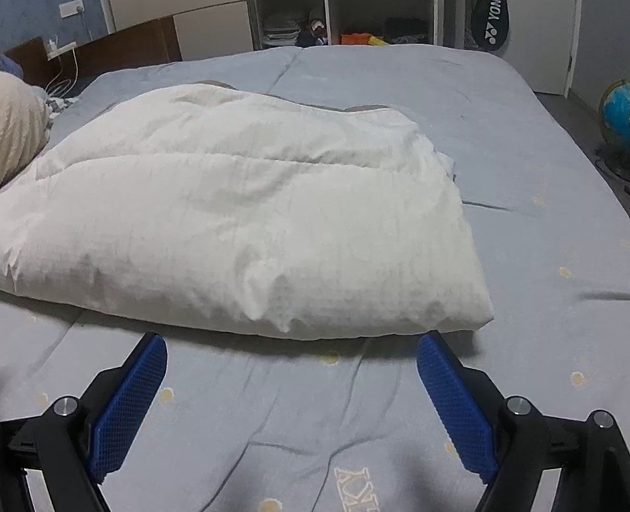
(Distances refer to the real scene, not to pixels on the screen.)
* **Distance (pixel x=243, y=271, pixel x=133, y=367):** 137 millimeters
* **pixel x=185, y=414–pixel x=70, y=408 distance:** 165 millimeters
* **which nearer pixel x=201, y=135 vs pixel x=70, y=408:** Pixel x=70, y=408
* **camera-nearest of pixel x=243, y=271 and pixel x=133, y=367:** Pixel x=133, y=367
* **pixel x=351, y=9 depth from viewpoint:** 1587 millimeters
* **deeper of pixel x=74, y=93 and pixel x=185, y=414:** Pixel x=74, y=93
* **pixel x=74, y=93 / pixel x=201, y=135 distance:** 1375 millimeters
